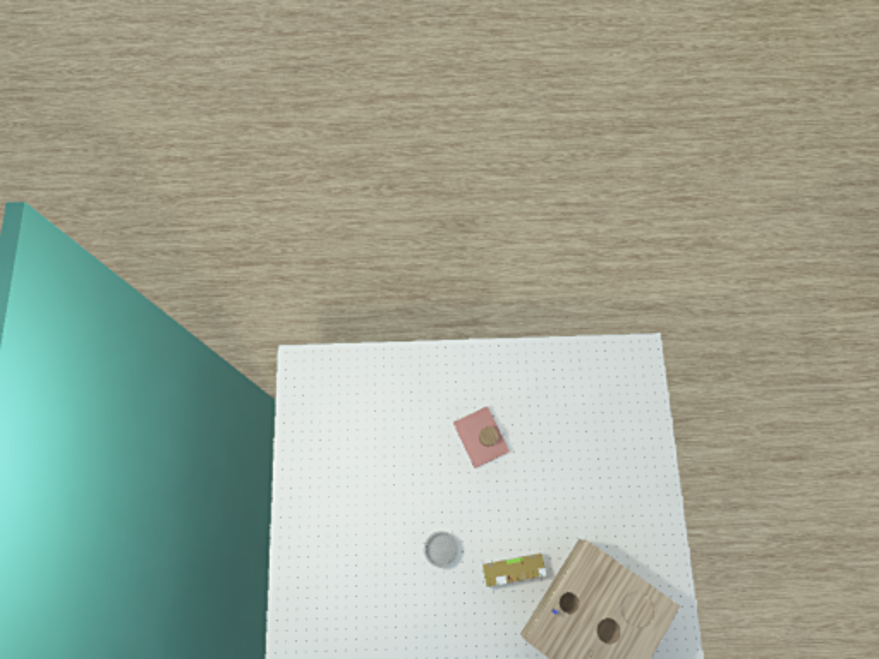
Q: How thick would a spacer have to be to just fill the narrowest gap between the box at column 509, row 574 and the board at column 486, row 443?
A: around 158 millimetres
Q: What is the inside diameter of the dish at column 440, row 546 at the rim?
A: around 51 millimetres
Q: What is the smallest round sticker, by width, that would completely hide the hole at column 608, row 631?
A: around 38 millimetres
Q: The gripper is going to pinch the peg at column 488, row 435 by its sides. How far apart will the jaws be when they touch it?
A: around 32 millimetres
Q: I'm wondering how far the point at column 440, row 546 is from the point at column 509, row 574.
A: around 123 millimetres
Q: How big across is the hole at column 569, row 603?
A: around 32 millimetres
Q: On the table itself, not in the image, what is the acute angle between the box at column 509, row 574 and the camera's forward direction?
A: around 81 degrees
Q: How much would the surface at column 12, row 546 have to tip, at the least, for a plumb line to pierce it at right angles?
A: around 90 degrees
